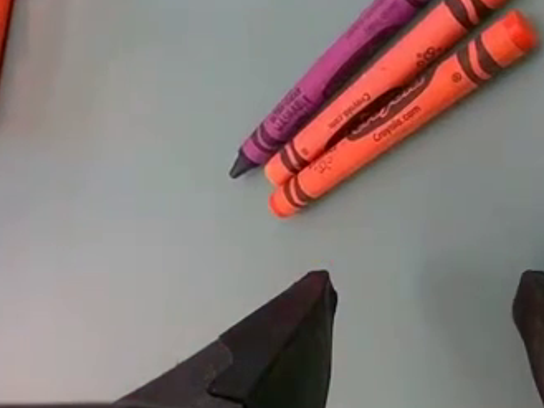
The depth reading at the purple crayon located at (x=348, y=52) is 0.127 metres.
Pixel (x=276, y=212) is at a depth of 0.152 metres.
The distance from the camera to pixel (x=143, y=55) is 0.227 metres.
